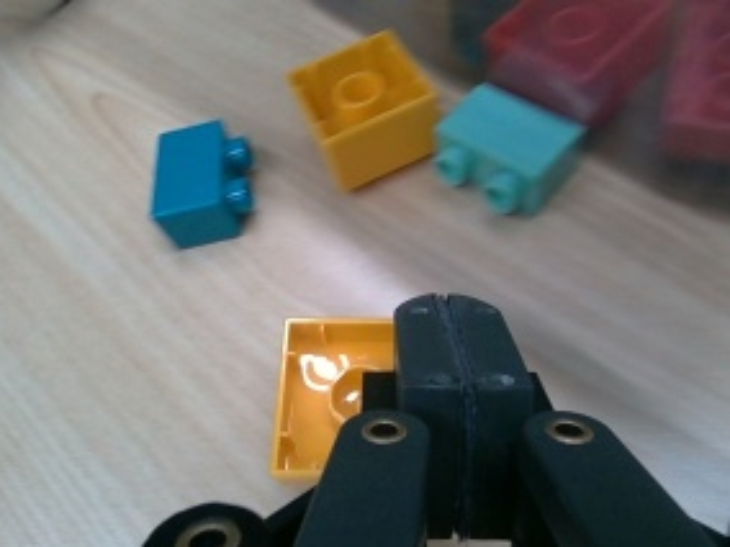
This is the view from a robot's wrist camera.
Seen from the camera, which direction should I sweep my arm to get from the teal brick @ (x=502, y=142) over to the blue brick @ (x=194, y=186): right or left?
left
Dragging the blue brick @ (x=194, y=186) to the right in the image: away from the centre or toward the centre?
toward the centre
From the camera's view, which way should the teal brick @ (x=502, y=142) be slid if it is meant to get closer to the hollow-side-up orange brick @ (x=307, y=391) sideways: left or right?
left
